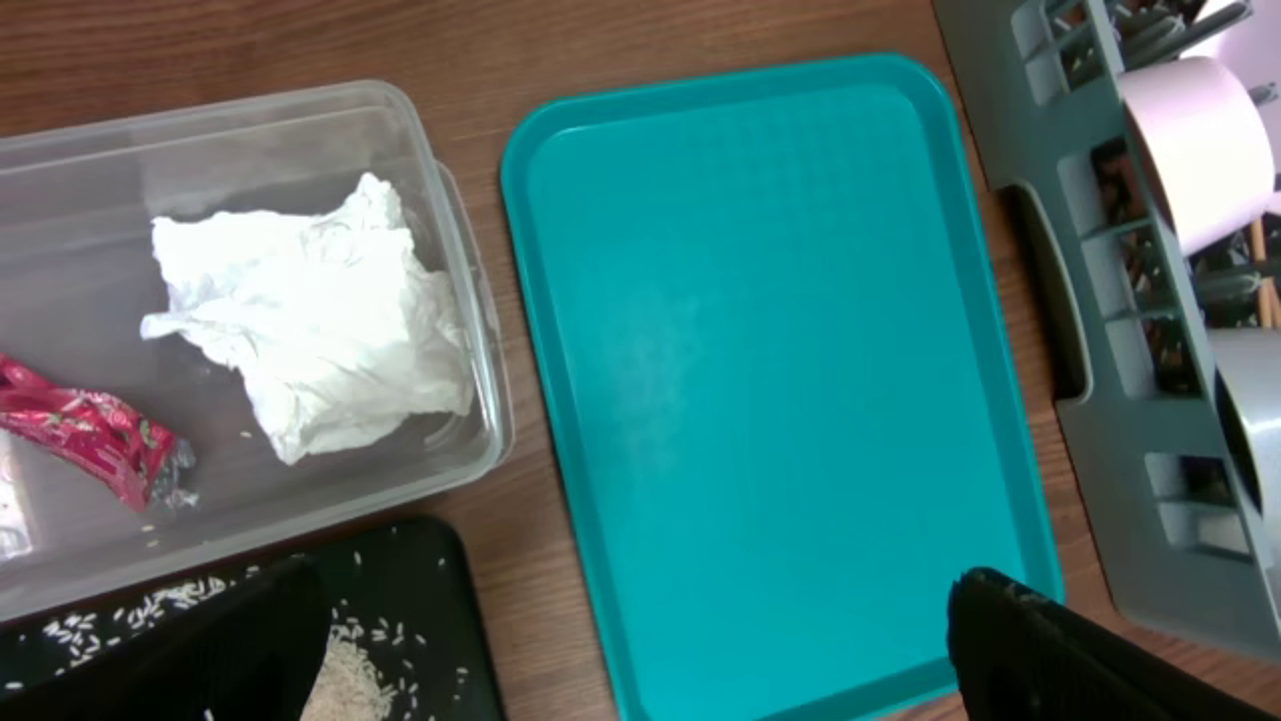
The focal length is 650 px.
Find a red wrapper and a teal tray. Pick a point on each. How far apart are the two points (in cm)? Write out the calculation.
Red wrapper: at (83, 423), depth ≈ 32.3 cm
Teal tray: at (785, 411), depth ≈ 41.7 cm
Gap across the image ≈ 37.3 cm
Depth gap = 41.7 - 32.3 = 9.4 cm
Straight-line distance = √(gap across the image² + depth gap²) = √(37.3² + 9.4²) = 38.5 cm
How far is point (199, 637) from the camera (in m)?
0.068
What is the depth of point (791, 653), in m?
0.408
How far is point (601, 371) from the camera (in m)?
0.399
